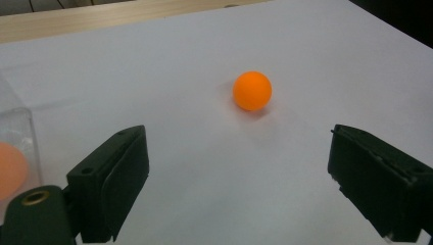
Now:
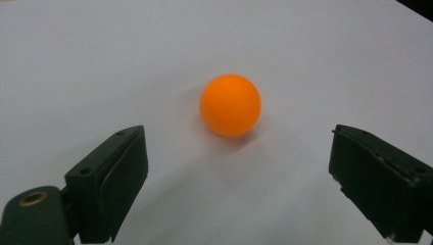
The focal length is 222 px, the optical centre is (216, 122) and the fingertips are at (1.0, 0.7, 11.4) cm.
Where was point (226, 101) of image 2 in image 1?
[250, 87]
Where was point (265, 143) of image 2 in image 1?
[274, 117]
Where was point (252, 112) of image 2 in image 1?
[266, 96]
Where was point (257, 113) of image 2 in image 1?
[269, 96]
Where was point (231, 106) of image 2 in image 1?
[253, 90]
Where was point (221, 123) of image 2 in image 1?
[247, 100]
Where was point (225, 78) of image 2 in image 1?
[249, 73]
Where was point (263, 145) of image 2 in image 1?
[275, 120]
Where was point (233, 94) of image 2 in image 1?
[255, 83]
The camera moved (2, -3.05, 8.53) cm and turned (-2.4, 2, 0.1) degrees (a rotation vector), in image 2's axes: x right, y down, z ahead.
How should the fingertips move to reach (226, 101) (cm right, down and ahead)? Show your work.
In image 1: (250, 87)
Lens distortion: small
Corrected for the turn = (250, 87) rotated by (2.4, -2, -0.1) degrees = (242, 78)
Disparity in y = 78 - 101 = -23 px
Pixels from centre = 78 - 122 = -44 px
Depth = (focal length * move down - pixels from centre * move ahead) / disparity = (222 * (-3.05) - (-44) * 8.53) / (-23) = (-677.1 - (-375.32)) / (-23) = -301.78 / (-23) = 13.1 cm
Right of the camera = (x - centre x) * depth / focal length = (226 - 216) * 13.1 / 222 = 0.6 cm
Down from the camera = (y - centre y) * depth / focal length = (101 - 122) * 13.1 / 222 = -1.2 cm
Offset = (right, down, depth) - fingertips = (0.6, -1.2, 13.1) - (1.0, 0.7, 11.4) = (-0.4, -1.9, 1.7) cm
Between the fingers? no
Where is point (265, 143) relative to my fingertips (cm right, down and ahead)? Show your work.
In image 1: (274, 117)
Lens distortion: small
Corrected for the turn = (274, 117) rotated by (2.4, -2, -0.1) degrees = (266, 108)
Disparity in y = 108 - 143 = -35 px
Pixels from centre = 108 - 122 = -14 px
Depth = (focal length * move down - pixels from centre * move ahead) / disparity = (222 * (-3.05) - (-14) * 8.53) / (-35) = (-677.1 - (-119.42)) / (-35) = -557.68 / (-35) = 15.9 cm
Right of the camera = (x - centre x) * depth / focal length = (265 - 216) * 15.9 / 222 = 3.5 cm
Down from the camera = (y - centre y) * depth / focal length = (143 - 122) * 15.9 / 222 = 1.5 cm
Offset = (right, down, depth) - fingertips = (3.5, 1.5, 15.9) - (1.0, 0.7, 11.4) = (2.5, 0.8, 4.5) cm
Between the fingers? no
